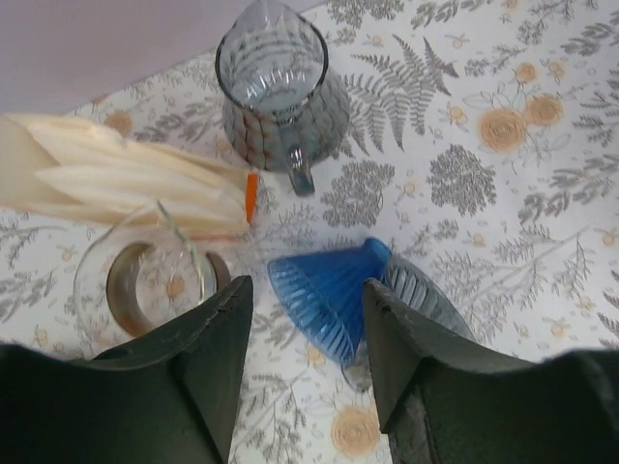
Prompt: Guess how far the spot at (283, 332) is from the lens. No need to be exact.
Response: 0.32 metres

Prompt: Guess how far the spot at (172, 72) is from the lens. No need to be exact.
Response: 0.36 metres

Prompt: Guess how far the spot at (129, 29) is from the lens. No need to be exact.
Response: 0.30 metres

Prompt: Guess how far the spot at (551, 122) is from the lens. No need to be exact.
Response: 0.33 metres

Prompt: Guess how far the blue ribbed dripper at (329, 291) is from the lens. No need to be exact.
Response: 0.27 metres

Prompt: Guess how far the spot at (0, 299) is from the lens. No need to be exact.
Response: 0.34 metres

